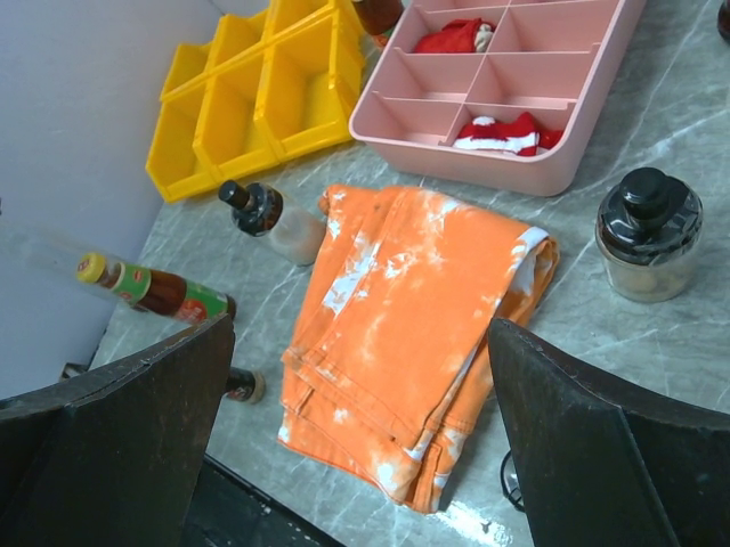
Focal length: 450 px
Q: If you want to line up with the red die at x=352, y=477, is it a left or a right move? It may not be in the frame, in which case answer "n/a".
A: n/a
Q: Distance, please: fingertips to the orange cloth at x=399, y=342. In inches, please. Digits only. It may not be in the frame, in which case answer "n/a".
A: 11.2
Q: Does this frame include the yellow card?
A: No
